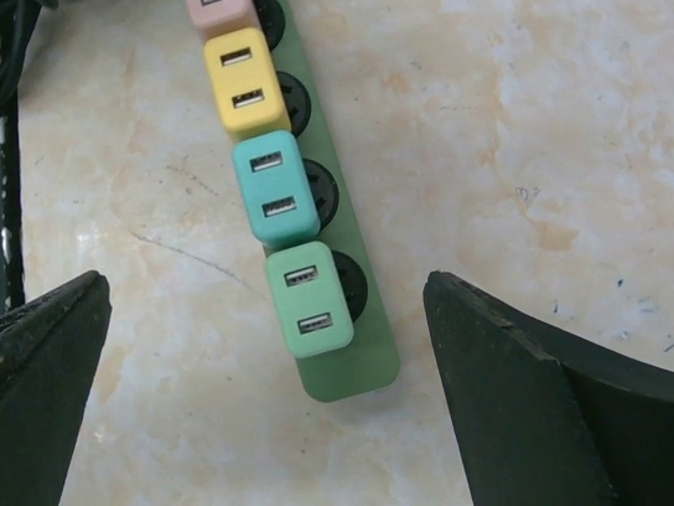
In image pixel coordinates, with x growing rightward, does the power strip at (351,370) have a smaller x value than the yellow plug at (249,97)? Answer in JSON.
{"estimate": "no"}
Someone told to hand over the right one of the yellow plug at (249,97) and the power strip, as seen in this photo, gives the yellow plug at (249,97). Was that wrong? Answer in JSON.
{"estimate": "yes"}
